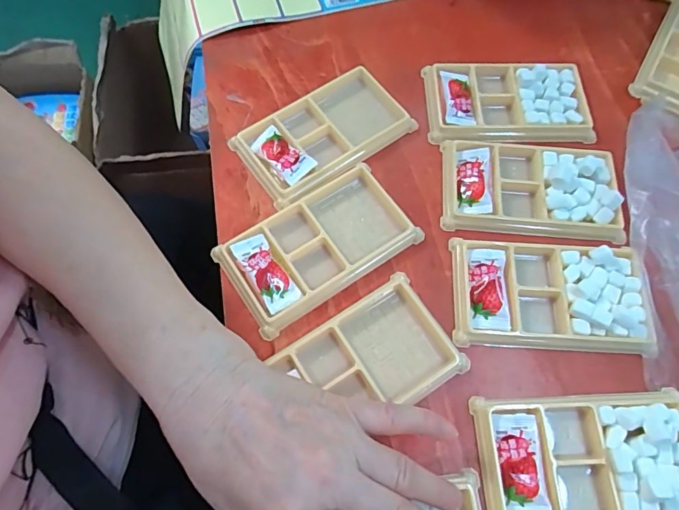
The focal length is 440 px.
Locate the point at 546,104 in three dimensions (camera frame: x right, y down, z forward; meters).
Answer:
(0.176, -0.127, 0.374)

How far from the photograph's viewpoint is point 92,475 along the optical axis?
289 mm

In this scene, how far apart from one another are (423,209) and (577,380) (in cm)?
16.1

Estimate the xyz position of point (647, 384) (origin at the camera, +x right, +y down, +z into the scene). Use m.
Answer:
(0.208, 0.087, 0.298)

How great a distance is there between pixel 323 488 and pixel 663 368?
248 millimetres

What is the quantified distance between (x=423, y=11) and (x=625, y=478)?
419 millimetres

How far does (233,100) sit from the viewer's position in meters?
0.38

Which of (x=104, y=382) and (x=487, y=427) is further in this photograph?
(x=104, y=382)

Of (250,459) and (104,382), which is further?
(104,382)

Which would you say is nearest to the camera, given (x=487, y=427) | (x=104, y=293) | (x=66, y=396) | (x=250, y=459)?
(x=250, y=459)

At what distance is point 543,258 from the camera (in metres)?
0.33

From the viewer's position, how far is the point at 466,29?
1.332 feet

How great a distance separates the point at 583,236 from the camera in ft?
1.10

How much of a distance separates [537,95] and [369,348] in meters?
0.26

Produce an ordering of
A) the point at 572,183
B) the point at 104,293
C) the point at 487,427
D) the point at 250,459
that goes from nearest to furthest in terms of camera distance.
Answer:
1. the point at 250,459
2. the point at 104,293
3. the point at 487,427
4. the point at 572,183

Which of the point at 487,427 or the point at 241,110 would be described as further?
the point at 241,110

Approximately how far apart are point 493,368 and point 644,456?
9.8 centimetres

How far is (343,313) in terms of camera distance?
1.031 feet

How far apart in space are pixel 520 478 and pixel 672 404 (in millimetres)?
112

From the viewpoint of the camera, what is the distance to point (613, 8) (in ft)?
1.42

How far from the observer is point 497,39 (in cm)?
39.6

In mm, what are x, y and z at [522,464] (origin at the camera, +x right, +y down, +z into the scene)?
(112, 128, 269)

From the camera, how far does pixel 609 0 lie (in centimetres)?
43.6
